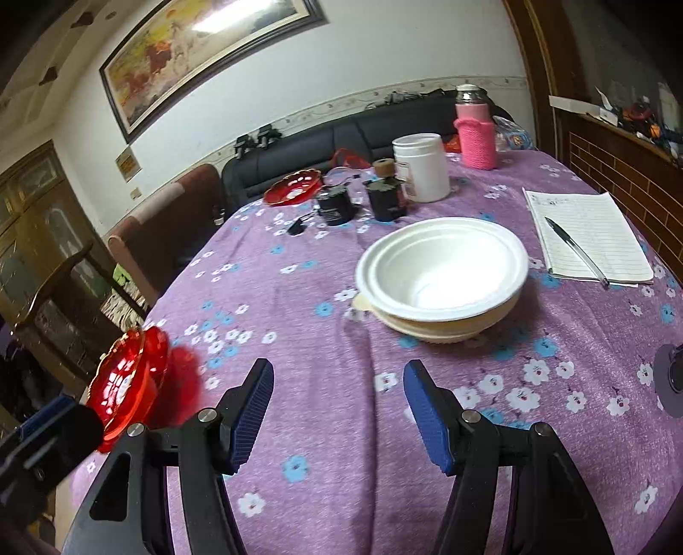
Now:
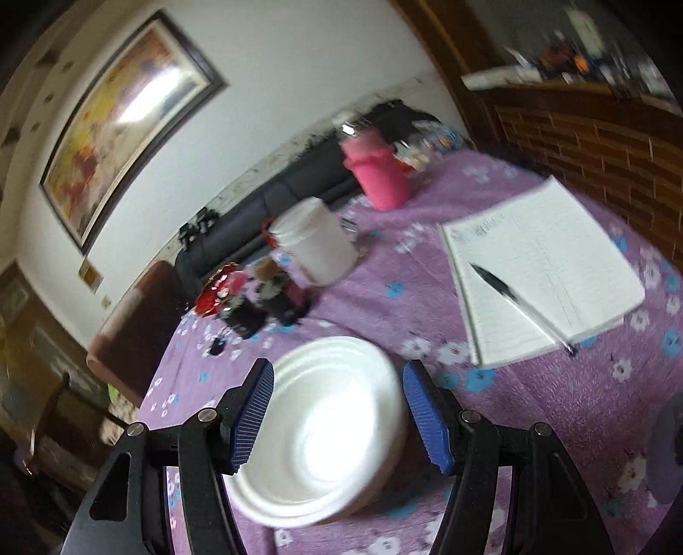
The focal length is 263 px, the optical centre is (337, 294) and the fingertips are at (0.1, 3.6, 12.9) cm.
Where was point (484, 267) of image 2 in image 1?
[555, 222]
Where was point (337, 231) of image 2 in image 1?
[444, 164]
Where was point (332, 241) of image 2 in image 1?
[440, 169]
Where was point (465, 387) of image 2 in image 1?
[541, 281]
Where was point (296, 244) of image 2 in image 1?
[413, 158]
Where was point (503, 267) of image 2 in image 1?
[568, 227]
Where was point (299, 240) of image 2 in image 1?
[417, 156]
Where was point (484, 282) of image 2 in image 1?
[553, 231]
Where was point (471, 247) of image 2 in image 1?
[546, 209]
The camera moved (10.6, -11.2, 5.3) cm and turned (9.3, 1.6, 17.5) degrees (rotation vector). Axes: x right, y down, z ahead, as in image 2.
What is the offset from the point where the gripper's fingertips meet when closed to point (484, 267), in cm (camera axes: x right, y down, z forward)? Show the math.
Same point in image 1: (555, 222)
Lens distortion: too large to triangulate
Depth by eye ≈ 23.1 cm
Right of the camera ≈ 14.6 cm
Down from the camera ≈ -2.7 cm
From the fingertips = (right, down, depth) − fingertips = (14.6, -2.7, 23.1) − (0.1, 3.6, 12.9) = (14.5, -6.3, 10.2) cm
Between the fingers? no
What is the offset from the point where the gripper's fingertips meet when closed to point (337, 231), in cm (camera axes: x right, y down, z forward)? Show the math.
Same point in image 1: (444, 164)
Lens distortion: too large to triangulate
Depth by eye ≈ 36.0 cm
Right of the camera ≈ 0.0 cm
Down from the camera ≈ -8.8 cm
From the fingertips = (right, down, depth) − fingertips = (0.0, -8.8, 36.0) − (0.1, 3.6, 12.9) = (-0.1, -12.4, 23.1) cm
Between the fingers? no
